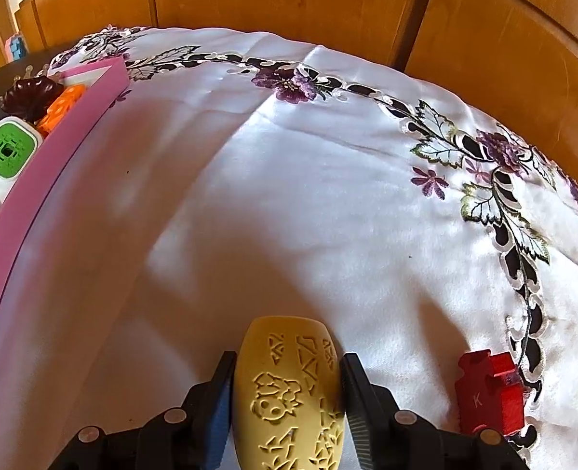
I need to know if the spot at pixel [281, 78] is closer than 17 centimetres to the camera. no
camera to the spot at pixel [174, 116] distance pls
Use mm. 196
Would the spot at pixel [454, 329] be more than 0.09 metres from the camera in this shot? yes
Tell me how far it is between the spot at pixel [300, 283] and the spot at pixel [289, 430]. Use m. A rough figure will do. 0.07
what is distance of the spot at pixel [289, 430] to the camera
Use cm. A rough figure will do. 8
